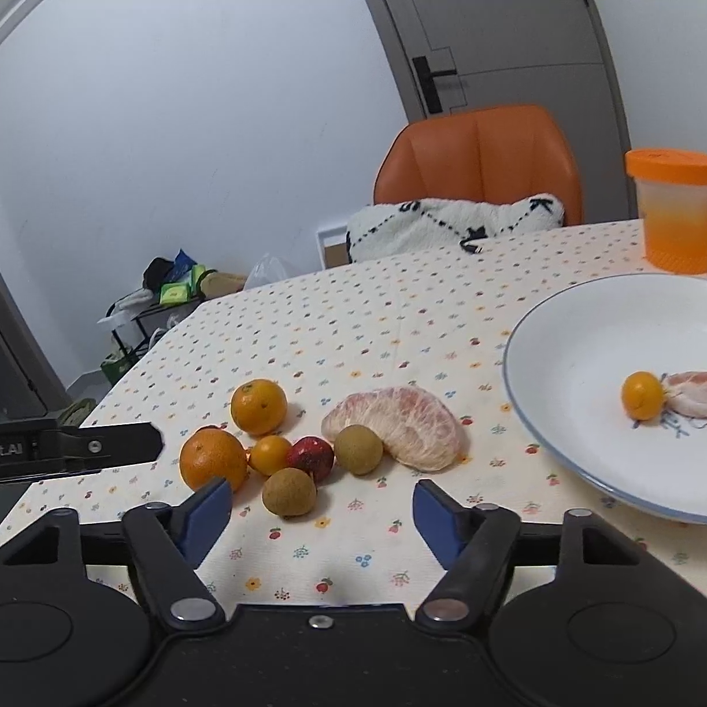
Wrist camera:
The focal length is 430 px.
Planning a pinch grasp on the small brown fruit at <287, 494>: how wide is it? Roughly is fine. Answer: Around 3 cm
Which sits in front relative to the camera, the white plate or the peeled citrus segment at <685, 389>? Answer: The peeled citrus segment
